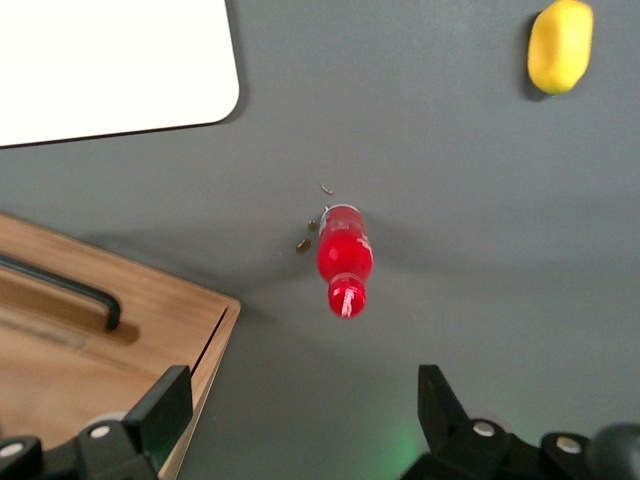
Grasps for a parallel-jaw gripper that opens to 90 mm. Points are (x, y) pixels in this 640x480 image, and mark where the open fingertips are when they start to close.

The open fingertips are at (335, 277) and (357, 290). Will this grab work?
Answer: No

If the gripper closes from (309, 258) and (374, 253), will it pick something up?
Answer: No

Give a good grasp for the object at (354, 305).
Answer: [[314, 287], [376, 280]]

